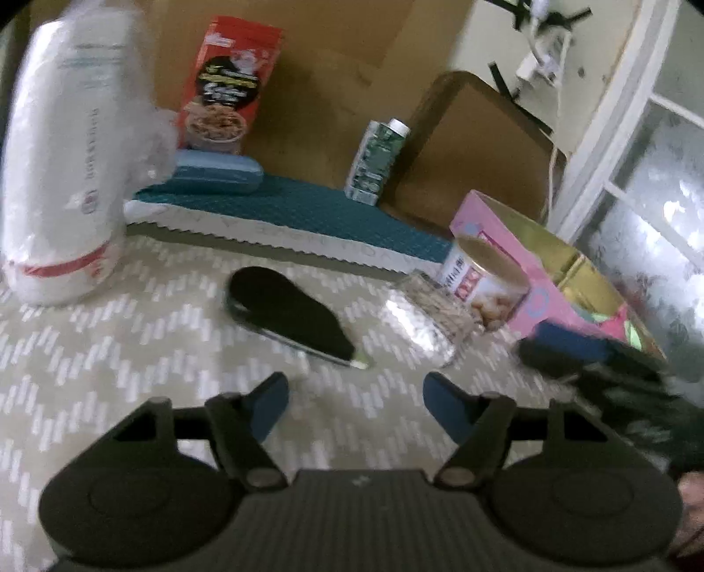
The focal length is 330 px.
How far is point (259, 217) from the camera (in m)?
0.293
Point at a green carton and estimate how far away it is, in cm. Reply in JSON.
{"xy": [378, 162], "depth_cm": 42.9}
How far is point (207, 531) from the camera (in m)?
0.041
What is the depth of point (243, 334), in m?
0.176
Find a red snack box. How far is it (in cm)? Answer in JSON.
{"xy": [229, 83], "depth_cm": 26.8}
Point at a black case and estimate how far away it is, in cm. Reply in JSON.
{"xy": [286, 317], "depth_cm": 18.6}
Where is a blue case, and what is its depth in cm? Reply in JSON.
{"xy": [216, 175], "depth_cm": 28.1}
